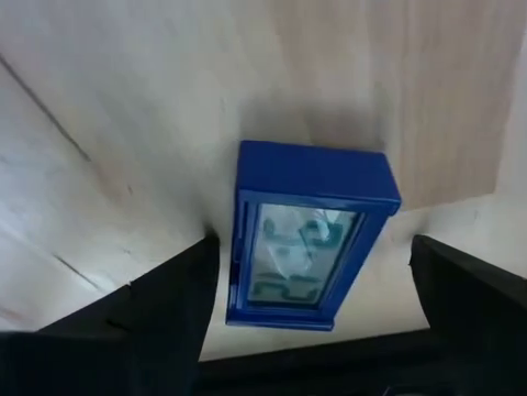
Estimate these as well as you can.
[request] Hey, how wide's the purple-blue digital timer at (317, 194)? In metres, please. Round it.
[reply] 0.04 metres
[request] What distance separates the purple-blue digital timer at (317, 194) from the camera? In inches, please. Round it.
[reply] 3 inches
